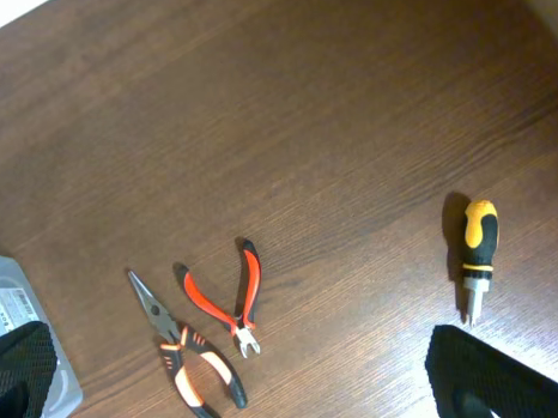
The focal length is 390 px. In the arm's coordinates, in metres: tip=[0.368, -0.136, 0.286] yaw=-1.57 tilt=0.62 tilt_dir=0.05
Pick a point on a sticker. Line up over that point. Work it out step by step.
Sticker: pixel (10, 300)
Going straight down, the gripper lands at: (250, 292)
Gap right in the picture: about -0.208 m
Gap up in the picture: about -0.007 m
Picture right, in the arm's axes = (cos(yaw), sin(yaw)) = (cos(-1.57), sin(-1.57)) = (0.001, -1.000)
Picture up, in the arm's axes = (-sin(yaw), cos(yaw)) = (1.000, 0.001)
Move = gap right * picture right + gap up * picture up = -0.208 * (0.001, -1.000) + (-0.007) * (1.000, 0.001) = (-0.007, 0.208) m
Target = tip + move = (0.368, -0.136) + (-0.007, 0.208) = (0.361, 0.072) m
Distance to move = sqrt((-0.007)^2 + 0.208^2) = 0.208 m
Lined up to begin with (within 0.02 m)? 0.208 >= 0.02, so no
